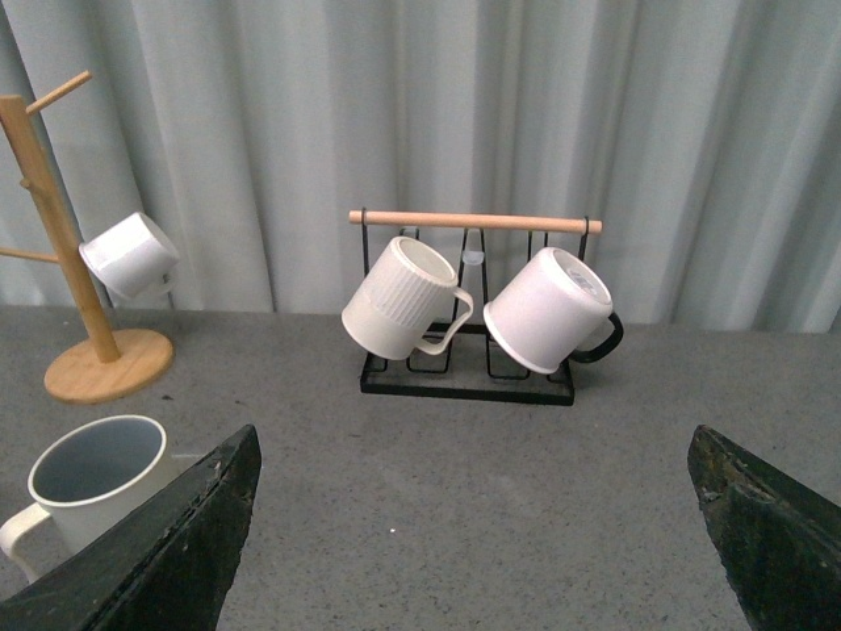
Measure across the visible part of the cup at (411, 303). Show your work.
Real span ≈ 11.2 cm
Edge pixels: (376, 353), (443, 259)
Span in the image = √((443 - 376)² + (353 - 259)²) = 115 px
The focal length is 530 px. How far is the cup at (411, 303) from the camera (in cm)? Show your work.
Depth = focal length × real span / span in the image = 530 × 11.2 / 115 = 51.6 cm
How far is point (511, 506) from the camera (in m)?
0.426
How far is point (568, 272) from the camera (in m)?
0.461
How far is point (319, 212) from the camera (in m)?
0.630
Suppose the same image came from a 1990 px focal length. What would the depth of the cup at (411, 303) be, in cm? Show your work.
Depth = focal length × real span / span in the image = 1990 × 11.2 / 115 = 193.8 cm
